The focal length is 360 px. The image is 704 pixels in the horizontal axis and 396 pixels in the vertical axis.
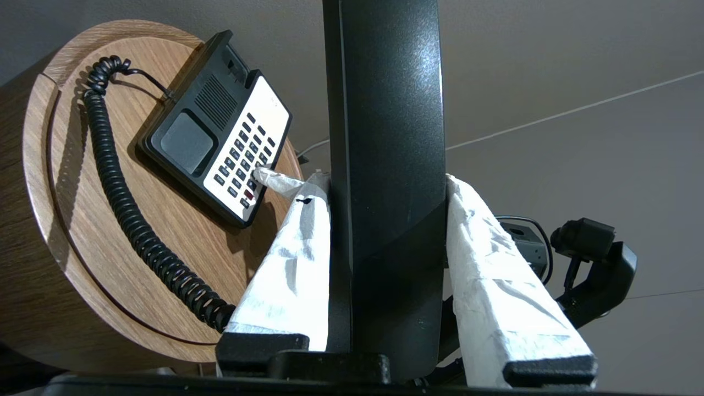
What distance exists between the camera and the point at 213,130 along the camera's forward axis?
0.413 metres

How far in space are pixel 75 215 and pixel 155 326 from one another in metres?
0.125

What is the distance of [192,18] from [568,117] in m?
0.988

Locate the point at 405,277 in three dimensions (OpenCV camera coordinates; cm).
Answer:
(1.5, 2.1, 10.4)

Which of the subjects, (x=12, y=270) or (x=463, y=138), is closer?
(x=12, y=270)

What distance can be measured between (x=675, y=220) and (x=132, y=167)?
112.2cm

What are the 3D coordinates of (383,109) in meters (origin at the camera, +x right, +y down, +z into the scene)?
(0.008, -0.026, 0.098)

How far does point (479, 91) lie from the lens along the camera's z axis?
87.4cm

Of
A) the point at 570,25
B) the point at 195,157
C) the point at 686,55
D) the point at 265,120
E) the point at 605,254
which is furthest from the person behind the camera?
the point at 686,55

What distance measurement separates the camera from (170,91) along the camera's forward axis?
0.401m

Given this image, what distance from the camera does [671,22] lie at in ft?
2.402

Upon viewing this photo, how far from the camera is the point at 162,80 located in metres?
0.422

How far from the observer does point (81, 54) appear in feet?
1.121

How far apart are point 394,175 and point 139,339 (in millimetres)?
332

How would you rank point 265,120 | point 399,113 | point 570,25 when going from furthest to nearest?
1. point 570,25
2. point 265,120
3. point 399,113

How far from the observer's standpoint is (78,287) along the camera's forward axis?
29.0 cm

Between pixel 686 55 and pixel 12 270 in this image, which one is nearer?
pixel 12 270

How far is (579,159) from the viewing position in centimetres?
98.0

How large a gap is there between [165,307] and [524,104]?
957 mm

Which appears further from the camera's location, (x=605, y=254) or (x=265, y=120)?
(x=265, y=120)

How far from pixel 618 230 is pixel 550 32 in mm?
527

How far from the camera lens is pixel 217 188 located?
1.326 feet

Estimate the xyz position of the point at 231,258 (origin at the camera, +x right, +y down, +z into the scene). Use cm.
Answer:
(-15.9, 7.1, 46.3)
